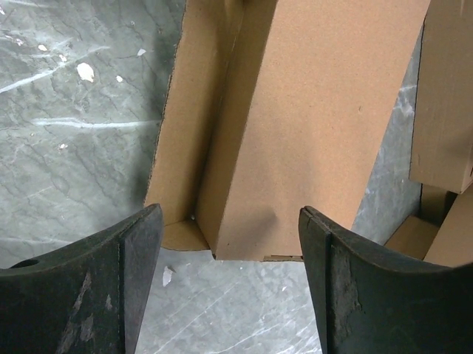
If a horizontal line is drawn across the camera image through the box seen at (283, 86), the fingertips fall below it.
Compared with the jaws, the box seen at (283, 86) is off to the right.
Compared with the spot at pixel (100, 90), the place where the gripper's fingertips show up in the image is lower.
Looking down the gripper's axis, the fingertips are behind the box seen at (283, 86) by 4 cm.
